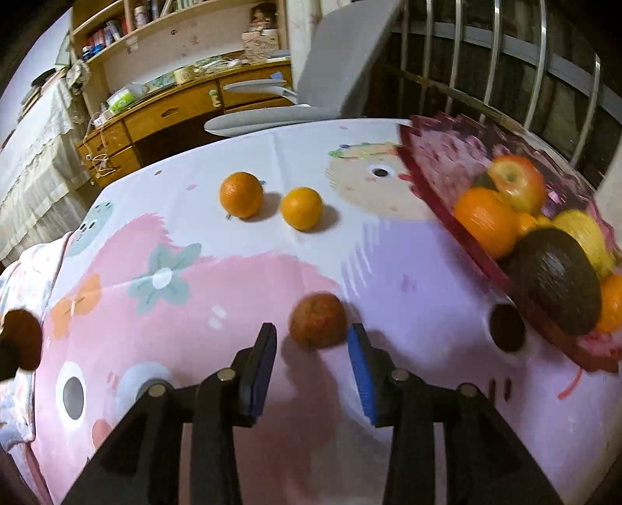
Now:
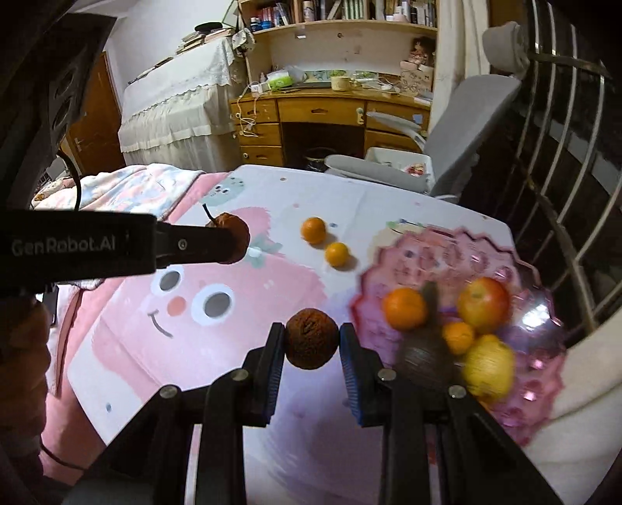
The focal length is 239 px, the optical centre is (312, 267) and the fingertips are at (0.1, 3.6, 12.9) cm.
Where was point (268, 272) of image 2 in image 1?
[204, 297]
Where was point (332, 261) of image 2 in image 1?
[302, 221]
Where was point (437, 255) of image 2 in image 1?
[439, 151]
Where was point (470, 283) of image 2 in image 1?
[491, 168]
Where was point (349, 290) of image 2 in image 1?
[358, 251]
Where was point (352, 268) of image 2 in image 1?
[336, 220]
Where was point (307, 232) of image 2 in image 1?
[234, 200]
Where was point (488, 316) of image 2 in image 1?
[537, 192]
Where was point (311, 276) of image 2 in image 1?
[280, 261]
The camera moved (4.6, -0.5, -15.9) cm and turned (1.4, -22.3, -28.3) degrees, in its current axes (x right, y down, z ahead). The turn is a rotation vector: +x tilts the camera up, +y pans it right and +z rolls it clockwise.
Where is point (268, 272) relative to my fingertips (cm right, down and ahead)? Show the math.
Match in image 1: (204, 297)
Lens distortion: too large to triangulate
Depth by eye ≈ 33.3 cm
Right of the camera = (x − centre x) × depth / focal length = (268 − 312) × 33.3 / 239 = -6.1 cm
Down from the camera = (y − centre y) × depth / focal length = (272 − 267) × 33.3 / 239 = 0.7 cm
From the fingertips = (right, down, depth) − fingertips = (-6.1, 0.7, 33.3) − (0.1, 3.6, 12.9) = (-6.2, -2.9, 20.4) cm
Between the fingers? no
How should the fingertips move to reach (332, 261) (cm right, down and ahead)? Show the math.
Match in image 1: (302, 221)
Lens distortion: small
Corrected for the turn = (302, 221) rotated by (-1.4, 22.3, 28.3) degrees = (419, 248)
Shift in x = 419 − 332 = 87 px
Pixels from centre = 419 − 312 = 107 px
Depth = (focal length × move right − pixels from centre × move ahead) / shift = (239 × 4.6 − 107 × (-15.9)) / 87 = (1099.4 − (-1701.3)) / 87 = 2800.7 / 87 = 32.2 cm
Right of the camera = (x − centre x) × depth / focal length = (332 − 312) × 32.2 / 239 = 2.7 cm
Down from the camera = (y − centre y) × depth / focal length = (261 − 267) × 32.2 / 239 = -0.8 cm
From the fingertips = (right, down, depth) − fingertips = (2.7, -0.8, 32.2) − (0.1, 3.6, 12.9) = (2.6, -4.4, 19.3) cm
Between the fingers? no
